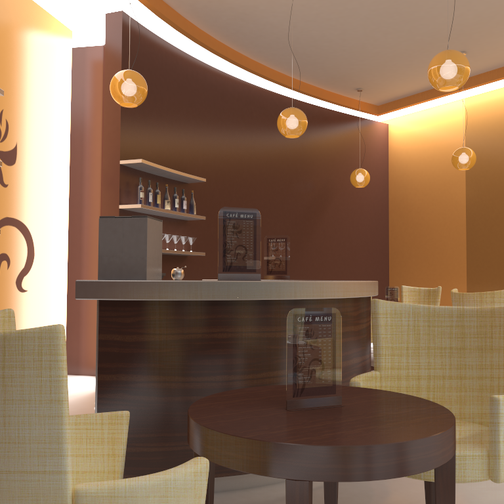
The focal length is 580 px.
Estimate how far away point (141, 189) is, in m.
5.85
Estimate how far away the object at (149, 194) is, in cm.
604.6
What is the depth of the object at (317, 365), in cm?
197.3
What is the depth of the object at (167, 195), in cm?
636.5
